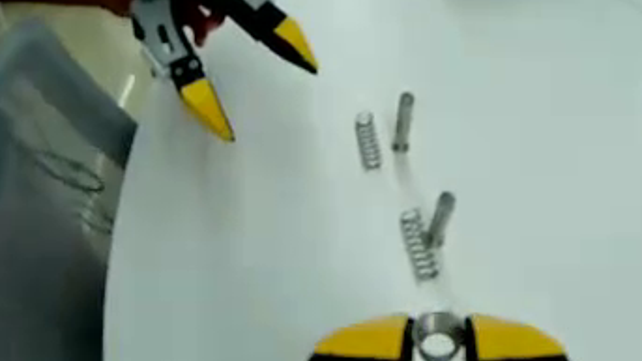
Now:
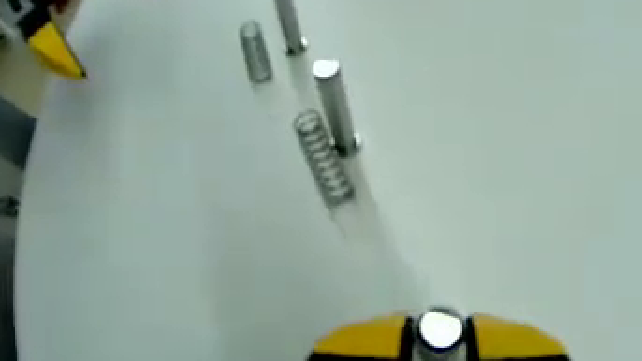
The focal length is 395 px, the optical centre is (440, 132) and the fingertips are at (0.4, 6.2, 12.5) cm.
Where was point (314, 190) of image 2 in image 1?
[407, 267]
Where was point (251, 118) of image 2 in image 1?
[362, 198]
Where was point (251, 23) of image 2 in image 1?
[366, 112]
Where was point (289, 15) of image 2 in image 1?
[405, 121]
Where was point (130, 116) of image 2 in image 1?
[247, 161]
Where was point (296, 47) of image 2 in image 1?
[401, 144]
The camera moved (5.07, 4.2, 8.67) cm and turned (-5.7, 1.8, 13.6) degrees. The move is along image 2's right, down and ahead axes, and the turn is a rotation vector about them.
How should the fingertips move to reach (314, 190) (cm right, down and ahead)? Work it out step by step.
Same point in image 1: (407, 267)
Lens distortion: small
With the camera's turn undone = (407, 267) rotated by (5.7, -1.8, -13.6) degrees = (423, 230)
Parallax in x = 423 − 314 = 109 px
Pixels from centre = 423 − 440 = -17 px
Depth = (focal length × move right − pixels from centre × move ahead) ÷ parallax = (395 × 5.07 − (-17) × 8.67) ÷ 109 = (2002.65 − (-147.39)) ÷ 109 = 2150.04 ÷ 109 = 19.7 cm
Right of the camera ≈ -6.6 cm
Down from the camera ≈ 3.0 cm
Offset = (right, down, depth) − fingertips = (-6.6, 3.0, 19.7) − (0.4, 6.2, 12.5) = (-7.0, -3.2, 7.2) cm
Between the fingers? no
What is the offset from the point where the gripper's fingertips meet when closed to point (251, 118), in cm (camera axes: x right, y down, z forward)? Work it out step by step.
Same point in image 1: (362, 198)
Lens distortion: too large to triangulate
Estimated depth ≈ 21.2 cm
Right of the camera ≈ -11.0 cm
Down from the camera ≈ -0.8 cm
Offset = (right, down, depth) − fingertips = (-11.0, -0.8, 21.2) − (0.4, 6.2, 12.5) = (-11.4, -7.0, 8.7) cm
Between the fingers? no
